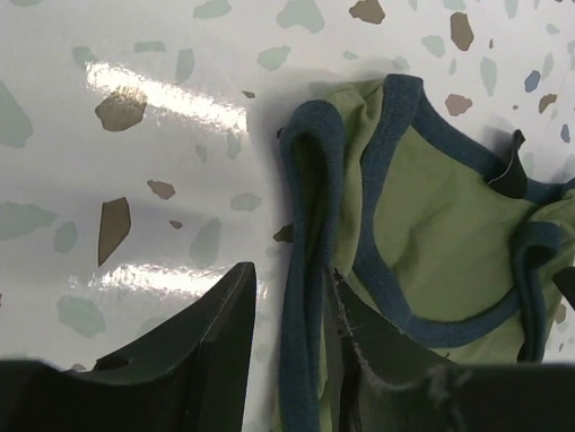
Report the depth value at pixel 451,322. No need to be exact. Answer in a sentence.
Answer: The depth is 28 centimetres.
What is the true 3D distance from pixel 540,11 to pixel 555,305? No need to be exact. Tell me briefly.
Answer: Straight line: 20 centimetres.
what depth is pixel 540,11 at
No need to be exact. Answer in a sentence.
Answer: The depth is 25 centimetres.
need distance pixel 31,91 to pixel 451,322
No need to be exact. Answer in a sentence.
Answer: The distance is about 25 centimetres.
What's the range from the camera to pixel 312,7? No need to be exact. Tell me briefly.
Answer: Roughly 18 centimetres.
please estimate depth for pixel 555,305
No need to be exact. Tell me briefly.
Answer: 31 centimetres or so.
